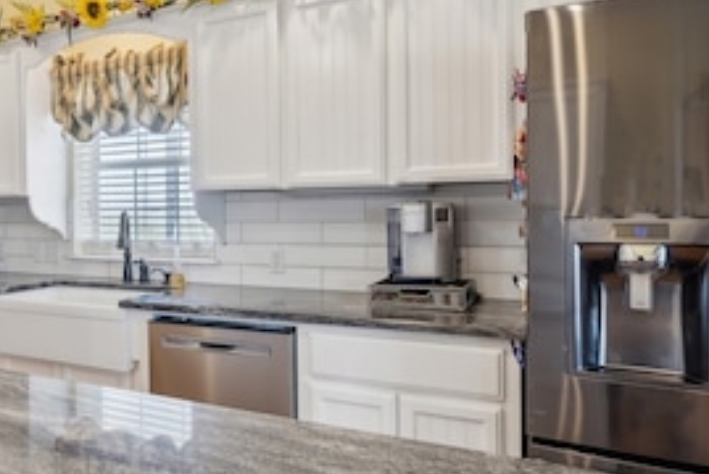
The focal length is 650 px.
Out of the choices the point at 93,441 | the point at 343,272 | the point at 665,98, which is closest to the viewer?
the point at 93,441

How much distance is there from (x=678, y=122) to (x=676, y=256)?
0.32 m

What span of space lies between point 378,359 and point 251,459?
135 cm

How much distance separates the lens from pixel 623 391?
1821 millimetres

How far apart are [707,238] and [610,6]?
62cm

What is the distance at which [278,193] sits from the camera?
305 centimetres

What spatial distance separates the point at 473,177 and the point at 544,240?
2.14 feet

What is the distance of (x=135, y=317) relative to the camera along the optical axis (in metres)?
2.58

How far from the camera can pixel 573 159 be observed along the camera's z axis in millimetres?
1854

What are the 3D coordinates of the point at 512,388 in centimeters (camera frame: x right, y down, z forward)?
(44, 45, 212)

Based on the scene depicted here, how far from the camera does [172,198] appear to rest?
3345 mm

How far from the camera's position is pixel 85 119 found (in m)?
3.19

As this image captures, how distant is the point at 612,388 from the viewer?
72.2 inches

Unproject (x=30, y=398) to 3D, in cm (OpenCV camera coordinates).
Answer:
(-63, 31, 115)

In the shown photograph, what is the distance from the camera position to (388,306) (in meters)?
2.45

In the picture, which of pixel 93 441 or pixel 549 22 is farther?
pixel 549 22

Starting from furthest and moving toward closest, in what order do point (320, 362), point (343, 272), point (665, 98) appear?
point (343, 272) → point (320, 362) → point (665, 98)

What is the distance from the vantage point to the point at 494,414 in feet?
7.04

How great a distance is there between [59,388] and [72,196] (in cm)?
257

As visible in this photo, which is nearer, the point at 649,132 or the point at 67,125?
the point at 649,132

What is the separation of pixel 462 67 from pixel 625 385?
123cm

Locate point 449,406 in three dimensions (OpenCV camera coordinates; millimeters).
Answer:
(268, 538, 2194)

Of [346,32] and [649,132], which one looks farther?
[346,32]
